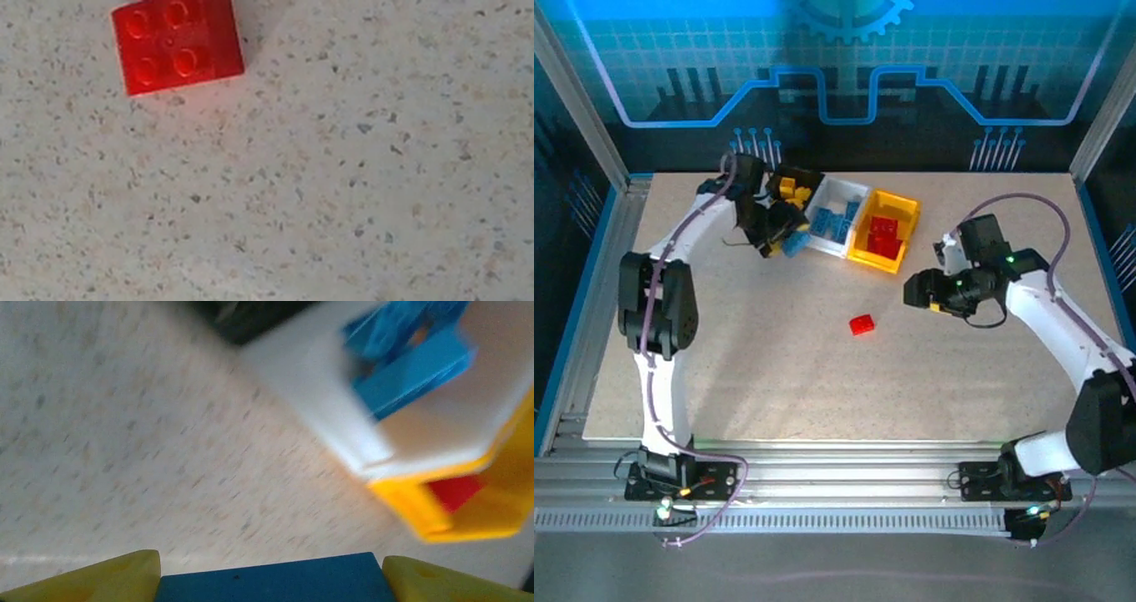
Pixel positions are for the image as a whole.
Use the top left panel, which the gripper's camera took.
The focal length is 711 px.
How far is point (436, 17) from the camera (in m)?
0.210
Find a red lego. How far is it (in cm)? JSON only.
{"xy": [178, 39], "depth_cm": 23.8}
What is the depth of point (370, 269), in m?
0.232
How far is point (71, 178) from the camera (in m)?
0.299
